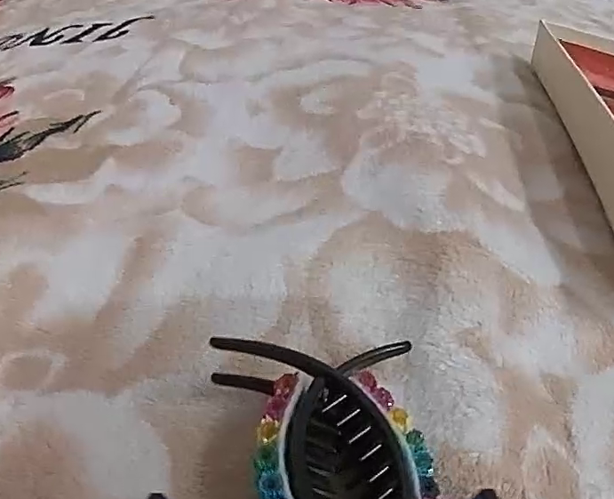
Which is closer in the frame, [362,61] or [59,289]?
[59,289]

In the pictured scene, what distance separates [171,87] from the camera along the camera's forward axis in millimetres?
294

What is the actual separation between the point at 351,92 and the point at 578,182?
11.9cm

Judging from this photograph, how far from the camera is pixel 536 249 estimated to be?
7.30 inches

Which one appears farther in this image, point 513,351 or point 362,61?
point 362,61

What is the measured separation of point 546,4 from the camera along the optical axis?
0.499 m

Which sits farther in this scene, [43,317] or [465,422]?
[43,317]

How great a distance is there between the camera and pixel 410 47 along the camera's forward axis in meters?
0.340

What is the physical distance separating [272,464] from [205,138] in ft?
0.562

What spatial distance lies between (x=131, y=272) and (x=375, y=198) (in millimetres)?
91

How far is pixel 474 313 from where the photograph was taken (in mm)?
160

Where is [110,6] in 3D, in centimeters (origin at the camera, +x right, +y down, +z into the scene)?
(-18.5, -24.3, 47.3)

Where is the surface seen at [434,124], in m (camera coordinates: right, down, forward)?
(0.057, -0.059, 0.246)

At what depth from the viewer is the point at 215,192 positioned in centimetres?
21.0

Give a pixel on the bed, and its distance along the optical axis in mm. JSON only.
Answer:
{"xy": [140, 226], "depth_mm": 195}

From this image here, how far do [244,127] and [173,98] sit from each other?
58 millimetres

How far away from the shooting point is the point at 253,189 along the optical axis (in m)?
0.211

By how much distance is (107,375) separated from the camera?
143 millimetres
